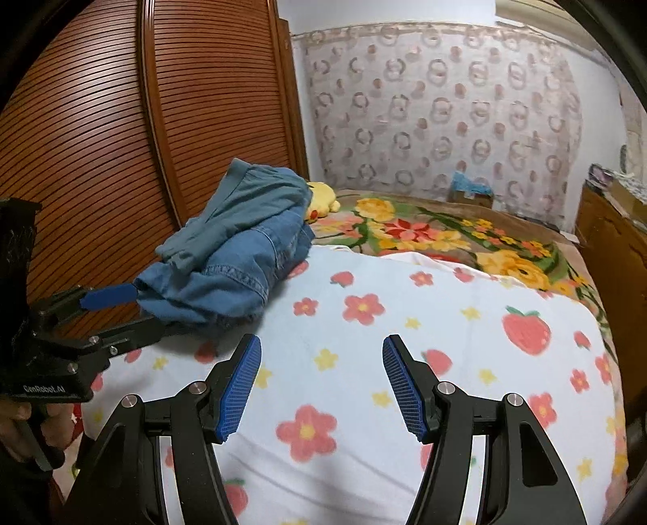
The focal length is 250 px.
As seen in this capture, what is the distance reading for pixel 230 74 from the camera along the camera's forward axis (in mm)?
707

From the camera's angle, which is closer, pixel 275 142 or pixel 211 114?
pixel 211 114

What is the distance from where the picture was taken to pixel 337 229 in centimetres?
101.6

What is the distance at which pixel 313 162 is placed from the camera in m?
2.194

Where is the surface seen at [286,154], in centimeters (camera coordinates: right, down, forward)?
(-17.2, -61.4, 115.1)

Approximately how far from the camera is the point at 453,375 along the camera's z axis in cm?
19.9

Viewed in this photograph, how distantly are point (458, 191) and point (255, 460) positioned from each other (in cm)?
192.6

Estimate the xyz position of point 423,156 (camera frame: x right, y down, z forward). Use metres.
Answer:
(0.792, -0.933, 1.677)

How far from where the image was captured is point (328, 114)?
1.831 metres

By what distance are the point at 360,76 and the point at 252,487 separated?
2241 mm

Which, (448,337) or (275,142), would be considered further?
(275,142)

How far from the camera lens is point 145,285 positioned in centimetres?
25.1

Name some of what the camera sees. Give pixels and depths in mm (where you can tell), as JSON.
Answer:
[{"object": "wardrobe door", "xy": [121, 141]}, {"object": "pants", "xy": [239, 259], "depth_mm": 238}, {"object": "bed", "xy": [465, 347], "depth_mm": 221}]

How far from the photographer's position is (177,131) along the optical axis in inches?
24.59

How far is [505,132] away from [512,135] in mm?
64

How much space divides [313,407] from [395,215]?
107.4 centimetres

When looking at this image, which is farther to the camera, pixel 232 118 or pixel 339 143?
pixel 339 143

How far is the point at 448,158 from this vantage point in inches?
62.34
